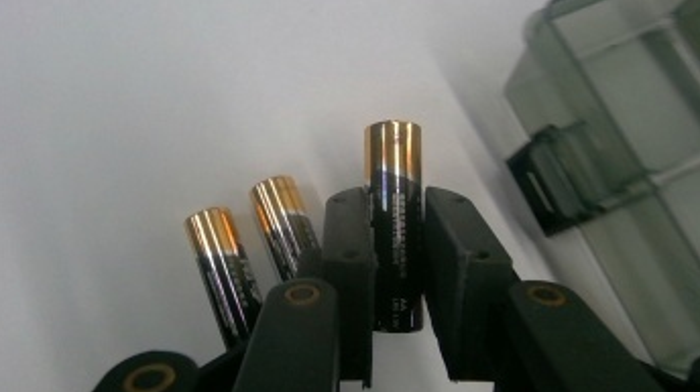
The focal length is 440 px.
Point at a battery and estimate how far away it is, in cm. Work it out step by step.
Pixel: (212, 232)
Edge pixels: (203, 283), (250, 267)
Span in the image = √((250 - 203)² + (283 - 267)²) = 50 px
Actual span ≈ 1.3 cm
Depth = focal length × actual span / span in the image = 440 × 1.3 / 50 = 11.4 cm
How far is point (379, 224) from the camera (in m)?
0.09
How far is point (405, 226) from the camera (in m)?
0.09
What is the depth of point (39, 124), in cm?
14.8
